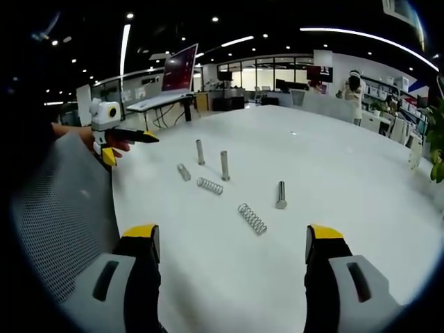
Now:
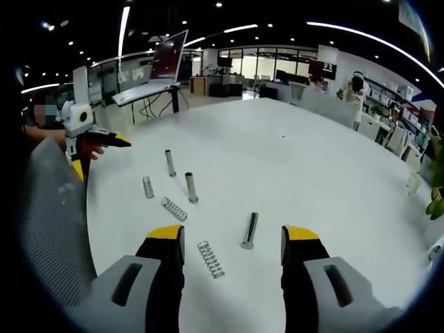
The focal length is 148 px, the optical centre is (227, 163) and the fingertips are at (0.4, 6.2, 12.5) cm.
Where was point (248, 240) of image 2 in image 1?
[281, 199]
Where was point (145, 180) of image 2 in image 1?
[180, 167]
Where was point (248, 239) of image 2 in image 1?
[281, 198]
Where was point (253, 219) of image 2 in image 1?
[281, 186]
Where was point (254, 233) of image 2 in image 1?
[284, 194]
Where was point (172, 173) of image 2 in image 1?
[201, 161]
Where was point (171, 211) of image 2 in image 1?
[207, 188]
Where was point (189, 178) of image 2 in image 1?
[223, 157]
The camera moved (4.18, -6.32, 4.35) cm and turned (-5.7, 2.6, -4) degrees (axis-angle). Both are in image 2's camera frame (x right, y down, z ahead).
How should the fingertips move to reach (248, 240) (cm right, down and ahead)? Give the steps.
Match in image 1: (281, 199)
Lens distortion: too large to triangulate
Depth by eye ≈ 17.6 cm
Right of the camera ≈ 2.8 cm
Down from the camera ≈ 10.2 cm
From the fingertips = (right, down, depth) - fingertips = (2.8, 10.2, 17.6) - (0.4, 6.2, 12.5) = (2.4, 4.0, 5.1) cm
Would the fingertips close on that exact spot? no
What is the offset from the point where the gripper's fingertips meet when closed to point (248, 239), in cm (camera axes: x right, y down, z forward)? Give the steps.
Match in image 1: (281, 198)
Lens distortion: too large to triangulate
Depth by eye ≈ 17.7 cm
Right of the camera ≈ 2.8 cm
Down from the camera ≈ 10.1 cm
From the fingertips = (right, down, depth) - fingertips = (2.8, 10.1, 17.7) - (0.4, 6.2, 12.5) = (2.4, 3.9, 5.2) cm
Would the fingertips close on that exact spot? no
